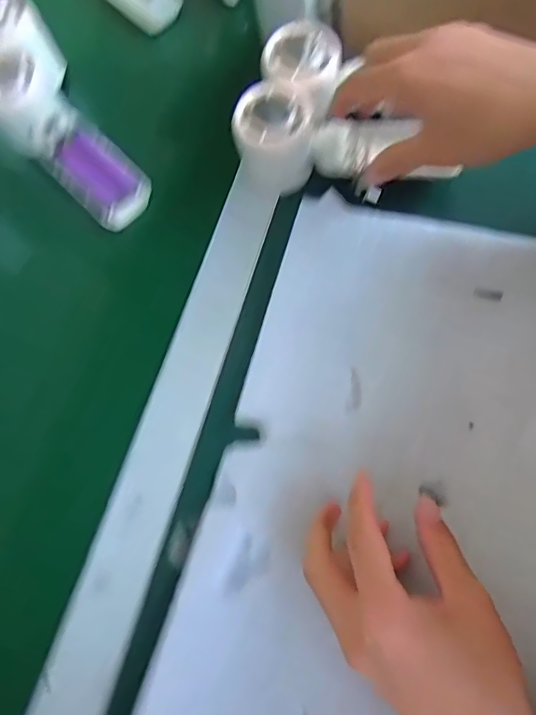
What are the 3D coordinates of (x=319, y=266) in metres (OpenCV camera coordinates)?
(0.038, -0.065, 0.356)

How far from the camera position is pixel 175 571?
31.2 cm

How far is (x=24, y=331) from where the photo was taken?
650 mm

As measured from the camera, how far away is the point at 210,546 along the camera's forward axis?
30.8cm

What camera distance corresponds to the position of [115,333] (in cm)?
68.0

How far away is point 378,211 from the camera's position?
0.364 m

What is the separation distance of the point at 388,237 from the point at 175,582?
273 millimetres

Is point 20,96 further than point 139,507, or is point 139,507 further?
point 20,96

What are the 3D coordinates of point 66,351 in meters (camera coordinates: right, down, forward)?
(-0.253, -0.006, 0.661)

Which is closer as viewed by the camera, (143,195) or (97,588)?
(97,588)

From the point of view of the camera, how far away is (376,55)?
0.993 feet

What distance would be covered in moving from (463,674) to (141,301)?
1.930ft

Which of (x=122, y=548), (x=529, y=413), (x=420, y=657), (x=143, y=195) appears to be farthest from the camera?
(x=143, y=195)

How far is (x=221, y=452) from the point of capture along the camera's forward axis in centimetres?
32.8

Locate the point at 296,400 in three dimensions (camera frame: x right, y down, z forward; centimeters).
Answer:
(2.0, 2.9, 32.9)

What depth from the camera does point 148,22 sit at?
49.9cm

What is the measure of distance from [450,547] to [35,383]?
547 mm

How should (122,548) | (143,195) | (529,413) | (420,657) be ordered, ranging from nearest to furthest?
(420,657), (529,413), (122,548), (143,195)

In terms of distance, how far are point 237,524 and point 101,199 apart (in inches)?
10.78

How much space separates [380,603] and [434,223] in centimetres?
25.9

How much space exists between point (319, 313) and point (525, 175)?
172 mm

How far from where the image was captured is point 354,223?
1.196 ft

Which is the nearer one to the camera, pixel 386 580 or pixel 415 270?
pixel 386 580
